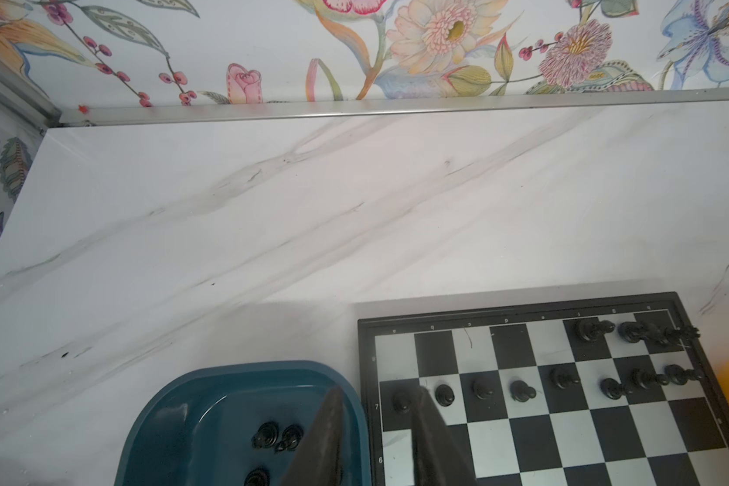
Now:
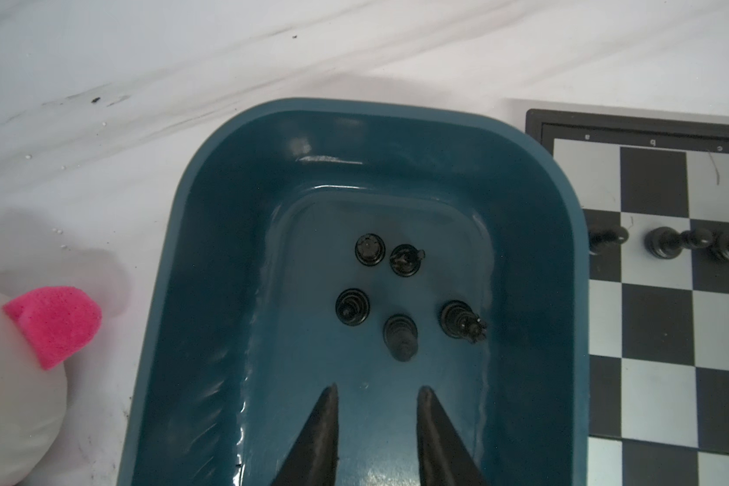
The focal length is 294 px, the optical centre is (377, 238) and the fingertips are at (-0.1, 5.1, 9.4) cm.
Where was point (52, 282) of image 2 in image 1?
out of view
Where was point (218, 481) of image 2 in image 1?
out of view
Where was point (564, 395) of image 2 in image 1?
out of view
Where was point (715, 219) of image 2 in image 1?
[473, 371]
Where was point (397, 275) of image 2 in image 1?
[288, 450]
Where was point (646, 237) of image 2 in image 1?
[435, 392]
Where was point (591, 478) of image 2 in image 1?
out of view
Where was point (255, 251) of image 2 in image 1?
[183, 456]
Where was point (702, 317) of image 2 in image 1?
[475, 441]
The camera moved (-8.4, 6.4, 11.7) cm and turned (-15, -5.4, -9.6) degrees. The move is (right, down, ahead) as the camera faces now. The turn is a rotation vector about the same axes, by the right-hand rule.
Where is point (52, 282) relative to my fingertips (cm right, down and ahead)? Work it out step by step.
Same point in image 1: out of view, so can't triangulate
Depth by eye ≈ 18.4 cm
Right of the camera = (x - centre x) × depth / focal length = (52 - 377) × 18.4 / 294 = -20.3 cm
Down from the camera = (y - centre y) × depth / focal length = (282 - 238) × 18.4 / 294 = 2.8 cm
From the fingertips = (right, down, depth) - fingertips = (-20.3, 2.8, 18.4) - (-0.1, 5.1, 9.4) = (-20.2, -2.3, 9.0) cm
Between the fingers? no
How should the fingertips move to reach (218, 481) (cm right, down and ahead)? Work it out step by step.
Same point in image 1: out of view, so can't triangulate
Depth by eye ≈ 15.5 cm
Right of the camera ≈ -8.4 cm
Down from the camera ≈ 12.0 cm
From the fingertips = (right, down, depth) - fingertips = (-8.4, 12.0, 15.5) - (-0.1, 5.1, 9.4) = (-8.3, 6.9, 6.1) cm
Between the fingers? no
